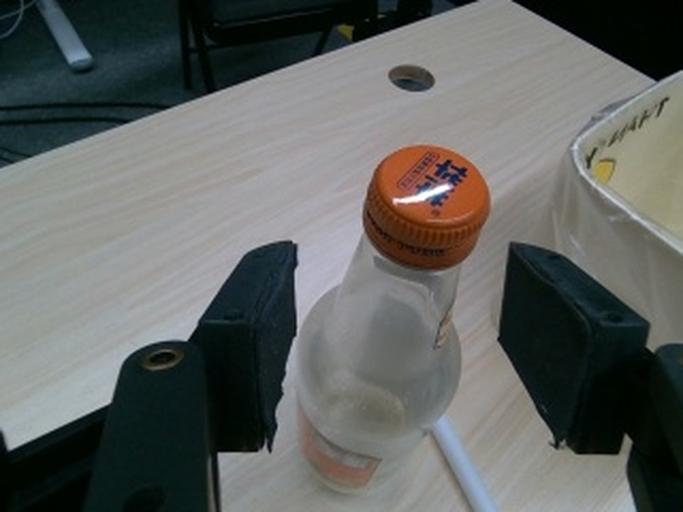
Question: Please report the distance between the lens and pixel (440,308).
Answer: about 12.1 centimeters

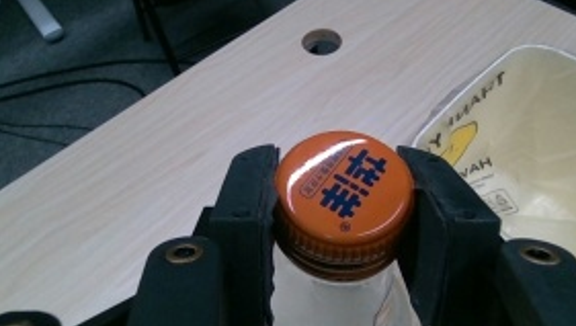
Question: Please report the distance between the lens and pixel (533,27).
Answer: about 54.2 centimeters

